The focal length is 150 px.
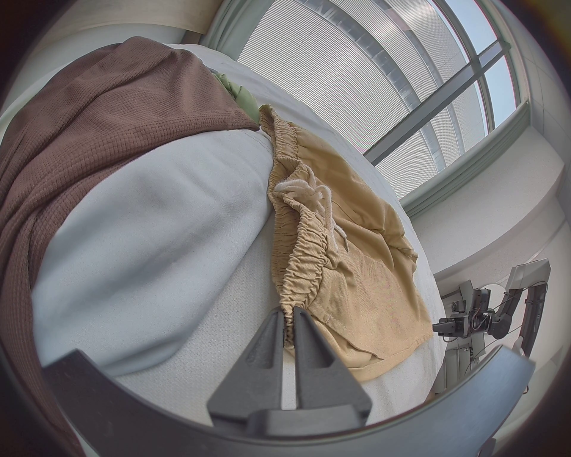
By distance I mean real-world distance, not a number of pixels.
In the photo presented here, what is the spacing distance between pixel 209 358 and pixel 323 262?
3.80 inches

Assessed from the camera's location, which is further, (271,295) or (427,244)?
(427,244)

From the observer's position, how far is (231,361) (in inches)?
2.90

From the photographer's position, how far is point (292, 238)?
0.380 feet

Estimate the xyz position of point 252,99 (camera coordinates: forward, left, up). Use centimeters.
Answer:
(18.4, 4.8, 19.2)

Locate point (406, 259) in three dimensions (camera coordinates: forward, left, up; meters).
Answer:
(0.279, -0.263, -0.066)

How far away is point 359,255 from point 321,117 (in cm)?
122.5

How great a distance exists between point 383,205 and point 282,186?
0.18 meters

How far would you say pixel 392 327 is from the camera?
167mm

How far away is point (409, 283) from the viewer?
0.26m

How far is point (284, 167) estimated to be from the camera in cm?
15.4

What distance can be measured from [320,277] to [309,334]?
41 millimetres

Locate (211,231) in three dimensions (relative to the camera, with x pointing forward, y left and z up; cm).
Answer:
(8.9, 4.6, -0.2)

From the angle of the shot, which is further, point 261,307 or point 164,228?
point 261,307

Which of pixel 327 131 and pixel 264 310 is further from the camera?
pixel 327 131

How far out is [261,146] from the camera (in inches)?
6.02

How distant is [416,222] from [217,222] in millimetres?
2328

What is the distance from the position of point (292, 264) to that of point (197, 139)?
0.11m

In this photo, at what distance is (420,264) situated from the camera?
0.55 metres

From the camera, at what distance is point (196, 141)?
93 millimetres

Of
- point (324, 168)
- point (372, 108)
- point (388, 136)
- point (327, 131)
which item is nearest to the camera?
point (324, 168)

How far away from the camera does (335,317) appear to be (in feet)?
0.35

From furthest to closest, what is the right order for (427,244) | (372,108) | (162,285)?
1. (427,244)
2. (372,108)
3. (162,285)
